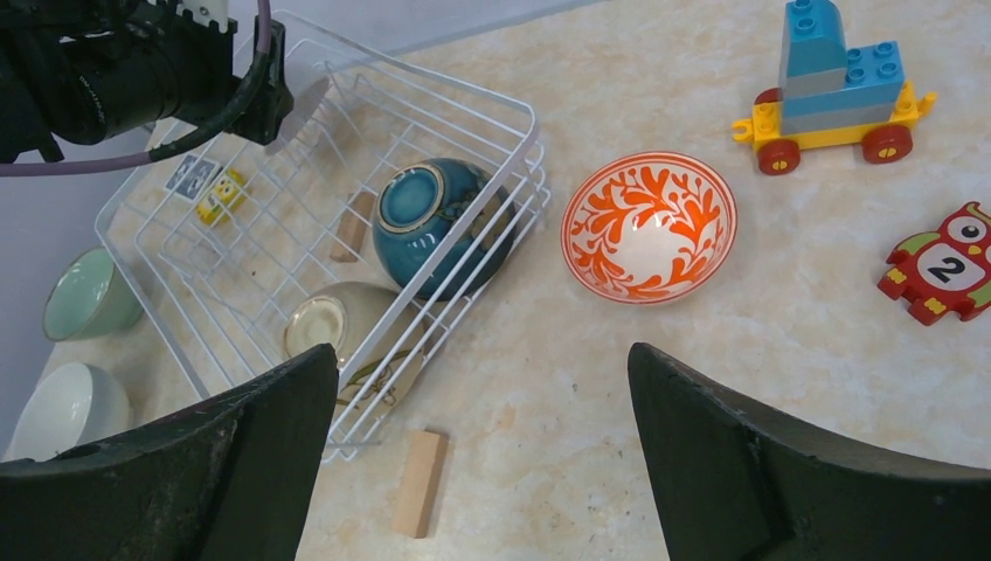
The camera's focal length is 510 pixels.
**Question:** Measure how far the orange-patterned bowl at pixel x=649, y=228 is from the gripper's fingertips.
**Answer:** 27 centimeters

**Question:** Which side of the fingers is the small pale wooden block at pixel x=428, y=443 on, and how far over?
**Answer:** left by 5 centimeters

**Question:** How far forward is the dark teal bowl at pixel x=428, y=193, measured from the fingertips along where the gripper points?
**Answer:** 22 centimeters

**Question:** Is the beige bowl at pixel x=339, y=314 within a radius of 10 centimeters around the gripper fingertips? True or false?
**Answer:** false

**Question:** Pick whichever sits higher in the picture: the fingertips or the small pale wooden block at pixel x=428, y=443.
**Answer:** the fingertips

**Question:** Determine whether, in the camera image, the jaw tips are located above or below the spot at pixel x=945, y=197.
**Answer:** below

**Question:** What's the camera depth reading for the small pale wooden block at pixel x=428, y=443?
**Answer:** 39 centimeters

